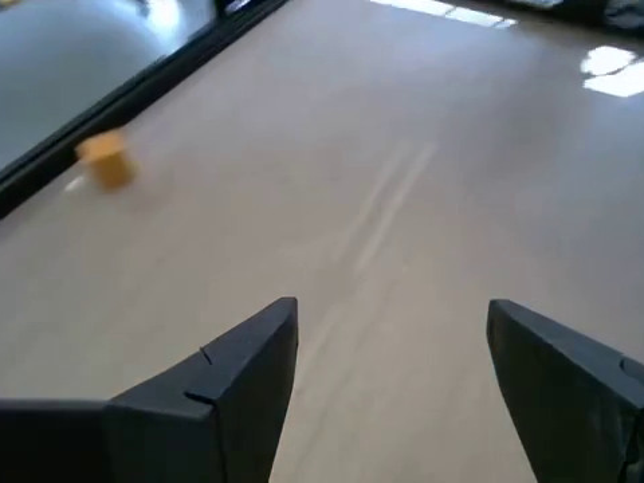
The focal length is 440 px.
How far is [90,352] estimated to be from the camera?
0.966ft

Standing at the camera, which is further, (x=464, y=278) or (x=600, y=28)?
(x=600, y=28)

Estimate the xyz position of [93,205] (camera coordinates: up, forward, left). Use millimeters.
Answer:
(30, 375, 193)

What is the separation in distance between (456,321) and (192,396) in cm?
26.3

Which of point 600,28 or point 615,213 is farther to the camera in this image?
point 600,28

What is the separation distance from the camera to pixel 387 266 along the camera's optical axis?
327 millimetres

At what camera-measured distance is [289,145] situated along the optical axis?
0.415 metres

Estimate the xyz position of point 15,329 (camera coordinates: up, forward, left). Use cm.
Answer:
(-6.1, 30.6, 21.1)

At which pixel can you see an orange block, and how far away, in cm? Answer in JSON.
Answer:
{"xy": [108, 158], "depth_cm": 36.3}

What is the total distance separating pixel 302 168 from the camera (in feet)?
1.296

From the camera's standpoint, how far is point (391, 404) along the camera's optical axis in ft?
0.867

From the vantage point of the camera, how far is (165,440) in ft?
0.152

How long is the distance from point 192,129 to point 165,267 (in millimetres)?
165

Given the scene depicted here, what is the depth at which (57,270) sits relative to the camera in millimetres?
336

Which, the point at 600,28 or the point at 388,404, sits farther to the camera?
the point at 600,28

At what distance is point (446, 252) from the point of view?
332 millimetres

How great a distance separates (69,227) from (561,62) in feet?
1.767

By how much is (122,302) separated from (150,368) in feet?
0.194
